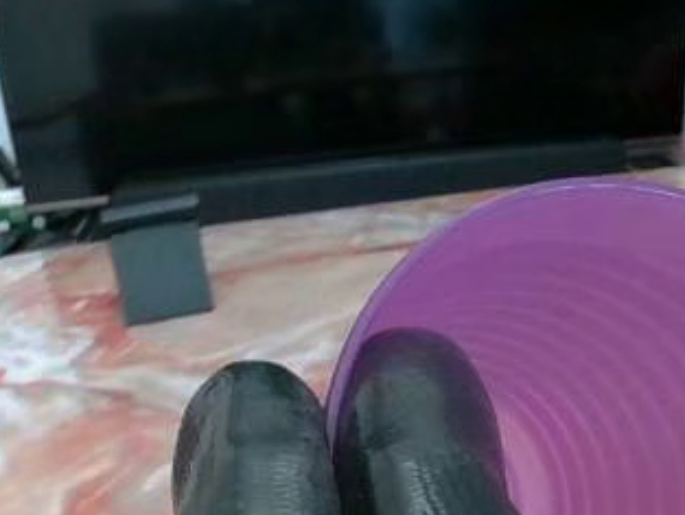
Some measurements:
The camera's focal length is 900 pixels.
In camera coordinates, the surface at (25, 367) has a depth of 56.7 centimeters.
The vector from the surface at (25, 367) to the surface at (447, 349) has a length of 51.8 centimeters.
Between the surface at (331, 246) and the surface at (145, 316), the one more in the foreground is the surface at (145, 316).
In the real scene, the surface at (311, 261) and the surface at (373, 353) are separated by 61.8 centimeters, point to point.
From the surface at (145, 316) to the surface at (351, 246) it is 20.1 centimeters.
